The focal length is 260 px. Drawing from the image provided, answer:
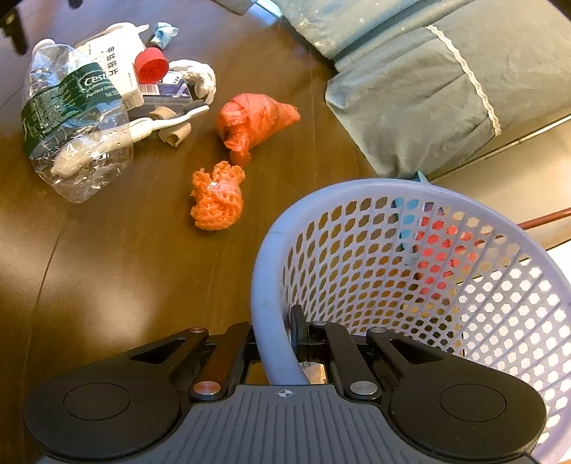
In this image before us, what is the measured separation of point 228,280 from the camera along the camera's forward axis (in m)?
0.273

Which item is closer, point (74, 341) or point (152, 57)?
point (74, 341)

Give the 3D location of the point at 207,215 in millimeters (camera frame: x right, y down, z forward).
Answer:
(-68, -37, 250)

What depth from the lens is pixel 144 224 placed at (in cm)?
22.5

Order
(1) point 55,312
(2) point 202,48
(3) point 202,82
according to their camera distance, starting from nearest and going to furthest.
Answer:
(1) point 55,312, (3) point 202,82, (2) point 202,48

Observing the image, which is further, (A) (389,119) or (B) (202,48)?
(A) (389,119)

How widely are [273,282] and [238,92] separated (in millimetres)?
392

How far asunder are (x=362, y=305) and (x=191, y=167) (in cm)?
22.9

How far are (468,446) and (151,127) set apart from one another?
11.82 inches

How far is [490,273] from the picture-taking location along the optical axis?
180 millimetres

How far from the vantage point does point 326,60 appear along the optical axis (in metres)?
0.752

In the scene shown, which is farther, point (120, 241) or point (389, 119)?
point (389, 119)

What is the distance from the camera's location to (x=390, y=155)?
2.133 feet

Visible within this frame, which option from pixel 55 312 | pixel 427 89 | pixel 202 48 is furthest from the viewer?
pixel 427 89

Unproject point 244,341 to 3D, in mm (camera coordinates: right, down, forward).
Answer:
(-11, 29, 86)

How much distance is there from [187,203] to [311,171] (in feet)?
0.831

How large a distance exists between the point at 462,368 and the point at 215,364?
0.232ft

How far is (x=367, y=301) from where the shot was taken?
236mm

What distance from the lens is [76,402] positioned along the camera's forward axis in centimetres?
4.4

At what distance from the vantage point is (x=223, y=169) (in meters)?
0.262

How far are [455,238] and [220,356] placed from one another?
7.99 inches

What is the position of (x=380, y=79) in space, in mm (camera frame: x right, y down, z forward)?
(267, -457, 562)

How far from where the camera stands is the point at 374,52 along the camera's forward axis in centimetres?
61.4
